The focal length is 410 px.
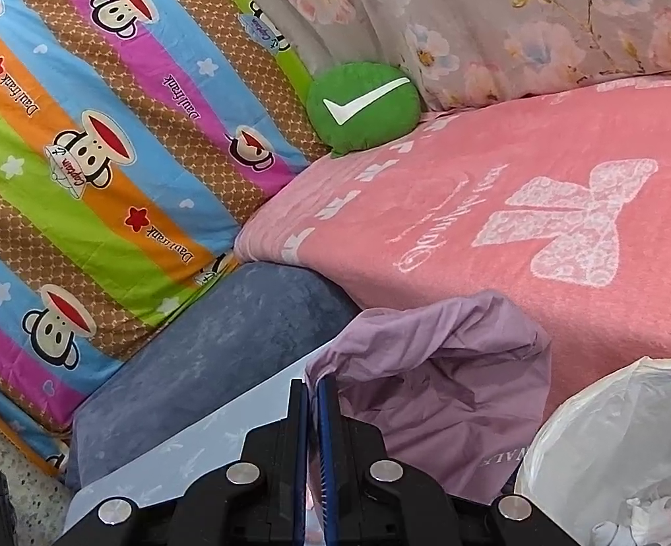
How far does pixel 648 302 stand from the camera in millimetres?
297

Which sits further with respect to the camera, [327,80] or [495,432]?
[327,80]

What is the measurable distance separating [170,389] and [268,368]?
207mm

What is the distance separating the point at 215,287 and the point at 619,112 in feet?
3.552

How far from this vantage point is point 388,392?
0.472 feet

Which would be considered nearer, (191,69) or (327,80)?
(191,69)

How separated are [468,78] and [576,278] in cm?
83.2

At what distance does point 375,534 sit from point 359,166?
1061 mm

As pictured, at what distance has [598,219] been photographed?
419mm

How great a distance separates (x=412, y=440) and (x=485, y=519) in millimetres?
75

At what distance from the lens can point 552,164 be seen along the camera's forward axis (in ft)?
1.882

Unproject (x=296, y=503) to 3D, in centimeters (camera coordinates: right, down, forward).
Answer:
(-0.7, 4.6, 7.2)

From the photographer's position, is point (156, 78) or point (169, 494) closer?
point (169, 494)

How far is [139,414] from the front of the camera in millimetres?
716

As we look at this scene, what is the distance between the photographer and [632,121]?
527 mm

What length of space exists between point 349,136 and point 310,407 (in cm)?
118.8

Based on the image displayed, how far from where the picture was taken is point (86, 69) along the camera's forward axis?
2.653 ft

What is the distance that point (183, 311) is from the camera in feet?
3.602

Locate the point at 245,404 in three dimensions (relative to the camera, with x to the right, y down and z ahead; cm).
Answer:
(-13.4, 19.6, 58.2)

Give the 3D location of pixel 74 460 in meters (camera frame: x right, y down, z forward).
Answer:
(-0.677, 0.483, 0.827)

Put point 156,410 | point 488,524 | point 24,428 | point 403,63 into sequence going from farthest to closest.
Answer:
point 403,63 > point 24,428 > point 156,410 > point 488,524

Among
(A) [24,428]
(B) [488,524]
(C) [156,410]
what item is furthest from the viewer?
(A) [24,428]

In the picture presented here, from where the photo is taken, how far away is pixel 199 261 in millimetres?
1094
